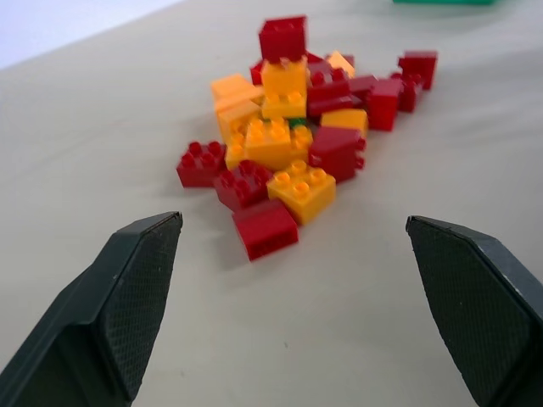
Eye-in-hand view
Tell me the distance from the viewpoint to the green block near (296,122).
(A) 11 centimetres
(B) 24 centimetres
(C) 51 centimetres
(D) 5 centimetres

B

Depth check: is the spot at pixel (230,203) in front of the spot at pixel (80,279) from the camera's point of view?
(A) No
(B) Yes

A

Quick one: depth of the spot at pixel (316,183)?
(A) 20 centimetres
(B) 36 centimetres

A

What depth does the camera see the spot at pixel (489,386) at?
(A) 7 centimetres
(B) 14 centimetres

A

